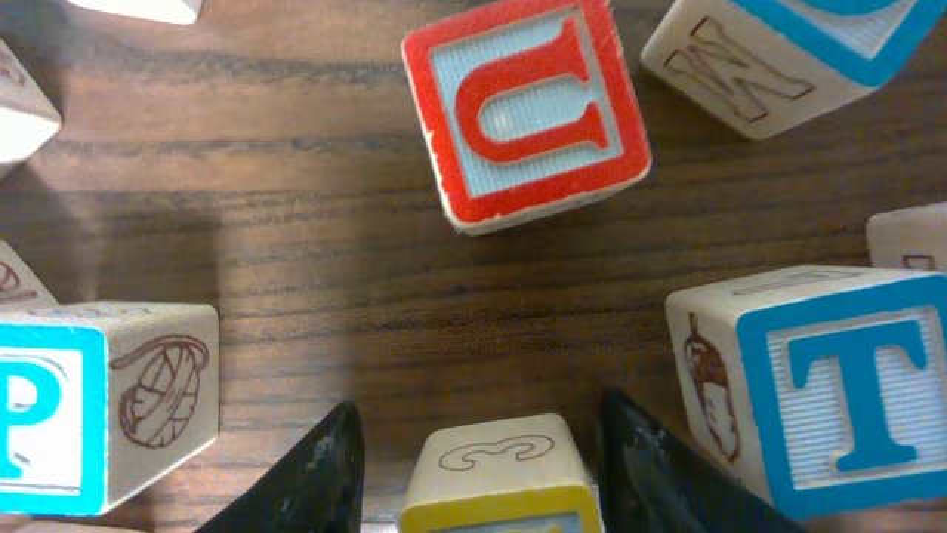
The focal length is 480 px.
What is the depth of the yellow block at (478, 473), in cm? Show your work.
Real size ≈ 2.9 cm
Opposite edges: (413, 473), (589, 473)
Size in the image = 589 − 413 = 176 px
Distance = focal length × real size ÷ size in the image = 480 × 2.9 ÷ 176 = 7.9 cm
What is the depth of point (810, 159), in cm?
9.5
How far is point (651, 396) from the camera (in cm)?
9.8
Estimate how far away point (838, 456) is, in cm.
6.6
